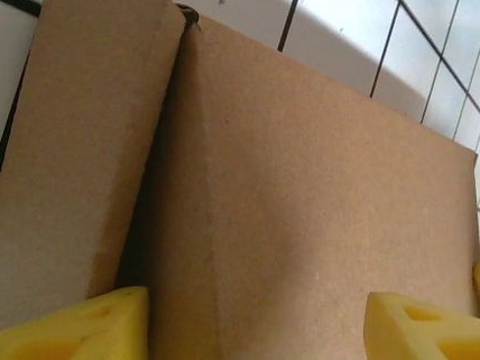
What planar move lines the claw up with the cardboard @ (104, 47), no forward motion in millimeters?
Move the gripper 35 millimeters left and 49 millimeters up.
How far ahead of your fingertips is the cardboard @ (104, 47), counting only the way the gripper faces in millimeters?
30 millimeters.
